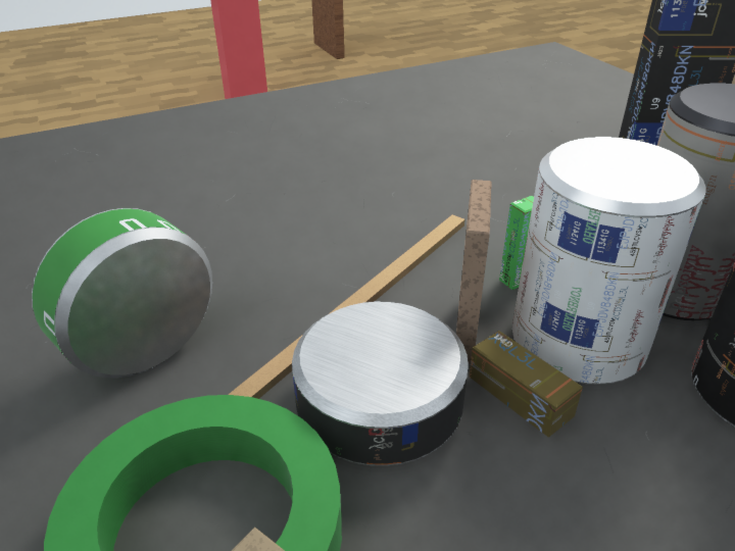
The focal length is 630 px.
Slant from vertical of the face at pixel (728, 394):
0 degrees
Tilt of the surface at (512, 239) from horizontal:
90 degrees
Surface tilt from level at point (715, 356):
90 degrees
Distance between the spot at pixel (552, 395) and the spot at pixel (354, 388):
9.4 centimetres
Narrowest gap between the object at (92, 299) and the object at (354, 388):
6.3 centimetres
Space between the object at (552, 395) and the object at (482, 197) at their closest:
0.5 centimetres
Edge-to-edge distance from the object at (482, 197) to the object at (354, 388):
0.7 centimetres
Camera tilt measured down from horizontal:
37 degrees
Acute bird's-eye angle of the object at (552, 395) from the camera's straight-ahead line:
39 degrees
